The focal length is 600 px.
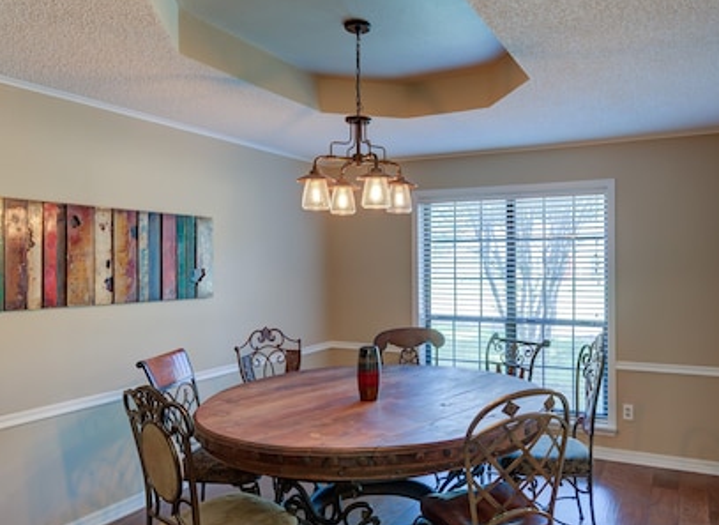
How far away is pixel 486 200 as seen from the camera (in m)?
4.96

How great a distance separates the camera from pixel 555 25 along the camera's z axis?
7.80ft

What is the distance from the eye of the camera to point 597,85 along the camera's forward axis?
3128 millimetres

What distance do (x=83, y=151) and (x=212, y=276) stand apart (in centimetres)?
122

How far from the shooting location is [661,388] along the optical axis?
4299mm

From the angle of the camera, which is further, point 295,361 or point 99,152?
point 295,361

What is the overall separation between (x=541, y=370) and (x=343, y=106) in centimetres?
258

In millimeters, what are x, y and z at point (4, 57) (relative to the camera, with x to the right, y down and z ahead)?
(-1586, -915, 2696)

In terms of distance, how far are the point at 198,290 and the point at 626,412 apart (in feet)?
10.6

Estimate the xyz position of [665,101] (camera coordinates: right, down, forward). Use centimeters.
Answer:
(175, -92, 341)

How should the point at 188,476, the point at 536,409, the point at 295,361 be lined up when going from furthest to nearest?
the point at 295,361, the point at 536,409, the point at 188,476

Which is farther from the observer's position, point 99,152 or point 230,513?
point 99,152

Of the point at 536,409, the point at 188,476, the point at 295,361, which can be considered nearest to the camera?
the point at 188,476

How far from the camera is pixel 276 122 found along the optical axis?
3916 millimetres

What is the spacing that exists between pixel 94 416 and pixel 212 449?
1.42 meters

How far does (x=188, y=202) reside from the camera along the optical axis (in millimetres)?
4014

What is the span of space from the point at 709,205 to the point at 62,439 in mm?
4348

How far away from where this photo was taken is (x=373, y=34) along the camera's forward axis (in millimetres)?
3077

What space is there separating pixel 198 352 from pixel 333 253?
183cm

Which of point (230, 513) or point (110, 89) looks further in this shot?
point (110, 89)

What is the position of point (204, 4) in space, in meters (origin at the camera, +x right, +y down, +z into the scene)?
(-0.70, -1.17, 2.72)

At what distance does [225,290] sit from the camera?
14.2 feet

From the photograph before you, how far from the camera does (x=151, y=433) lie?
2225 mm
